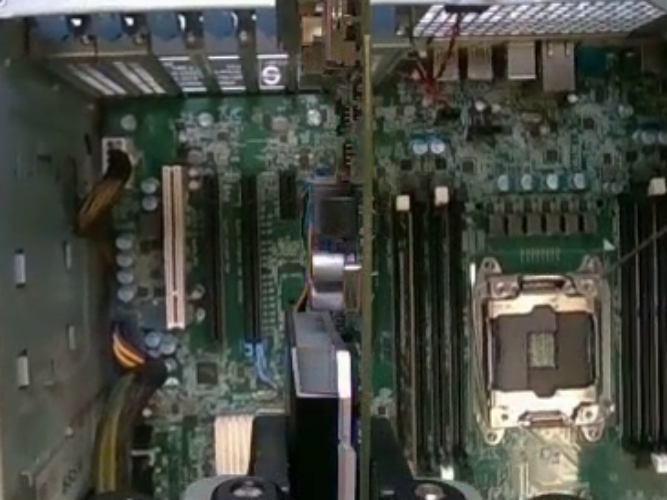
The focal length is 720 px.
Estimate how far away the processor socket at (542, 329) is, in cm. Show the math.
Real span ≈ 8.2 cm
Opposite edges: (541, 275), (544, 426)
Apparent span = √((544 − 541)² + (426 − 275)²) = 151 px
Distance from the camera = focal length × real span / apparent span = 720 × 8.2 / 151 = 39.1 cm
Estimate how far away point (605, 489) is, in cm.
39.1
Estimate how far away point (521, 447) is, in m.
0.391
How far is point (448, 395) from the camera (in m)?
0.389
